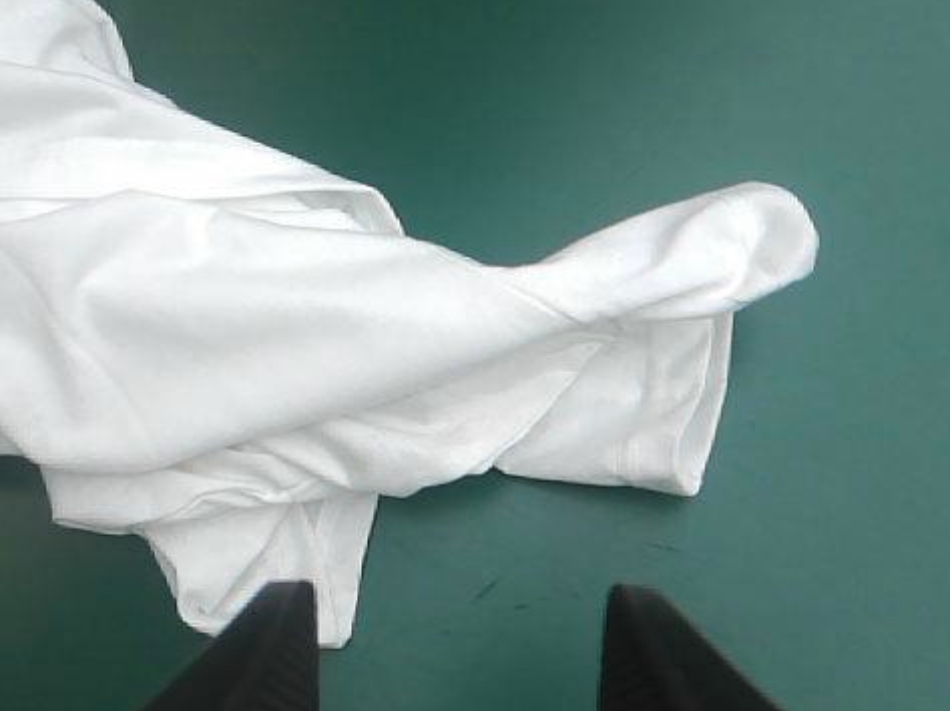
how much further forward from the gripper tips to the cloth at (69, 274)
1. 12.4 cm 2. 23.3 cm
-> 2.
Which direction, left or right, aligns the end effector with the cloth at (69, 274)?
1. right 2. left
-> 2.
